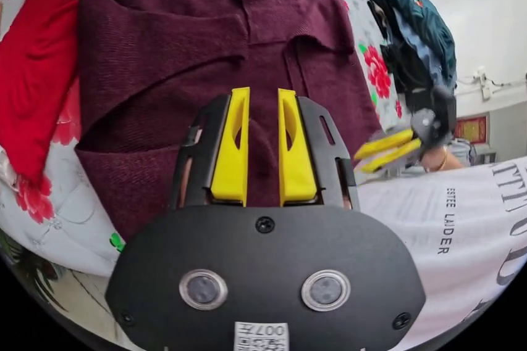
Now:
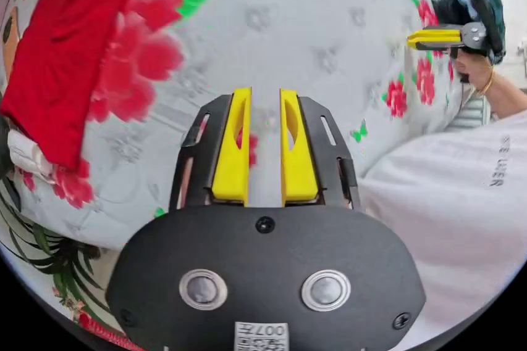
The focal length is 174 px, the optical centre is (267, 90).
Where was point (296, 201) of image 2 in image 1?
on the gripper
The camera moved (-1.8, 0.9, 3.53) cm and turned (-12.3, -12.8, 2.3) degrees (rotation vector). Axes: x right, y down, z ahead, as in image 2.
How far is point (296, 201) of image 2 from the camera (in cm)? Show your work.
Same point in image 1: it moves with the camera, so can't triangulate
Estimated depth ≈ 6.2 cm
